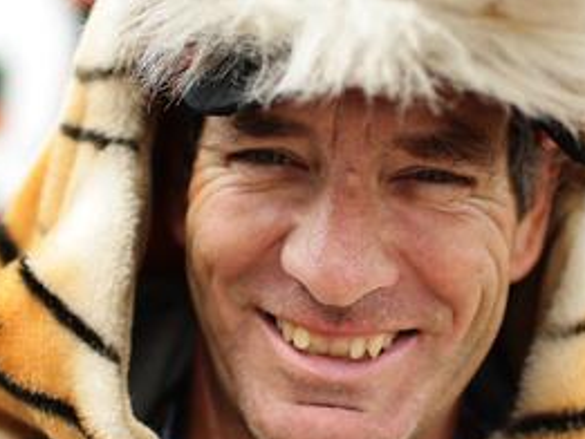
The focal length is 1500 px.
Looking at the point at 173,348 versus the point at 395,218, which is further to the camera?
the point at 173,348

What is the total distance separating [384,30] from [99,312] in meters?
0.46

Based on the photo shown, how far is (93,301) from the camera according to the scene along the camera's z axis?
4.93 feet

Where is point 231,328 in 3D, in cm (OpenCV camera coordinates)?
(-6, 11, 147)

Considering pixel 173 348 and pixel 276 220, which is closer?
pixel 276 220

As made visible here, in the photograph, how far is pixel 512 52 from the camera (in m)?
1.24

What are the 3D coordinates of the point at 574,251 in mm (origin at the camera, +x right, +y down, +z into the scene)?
(294, 34, 1586)

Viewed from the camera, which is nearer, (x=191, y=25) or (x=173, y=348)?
(x=191, y=25)

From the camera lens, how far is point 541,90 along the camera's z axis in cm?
126

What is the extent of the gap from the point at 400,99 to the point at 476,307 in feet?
0.83

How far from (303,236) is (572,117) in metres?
0.27

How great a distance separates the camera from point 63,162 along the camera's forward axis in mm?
1592

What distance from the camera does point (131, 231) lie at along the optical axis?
1524mm

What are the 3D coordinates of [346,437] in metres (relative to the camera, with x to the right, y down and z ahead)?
(0.05, 0.21, 1.44)

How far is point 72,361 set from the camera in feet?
4.90

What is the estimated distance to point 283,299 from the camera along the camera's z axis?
143 centimetres

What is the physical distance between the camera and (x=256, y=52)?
1.32 metres

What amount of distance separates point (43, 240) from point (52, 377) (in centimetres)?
15

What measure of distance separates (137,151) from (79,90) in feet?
0.33

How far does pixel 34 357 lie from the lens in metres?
1.50

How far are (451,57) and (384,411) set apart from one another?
38 centimetres
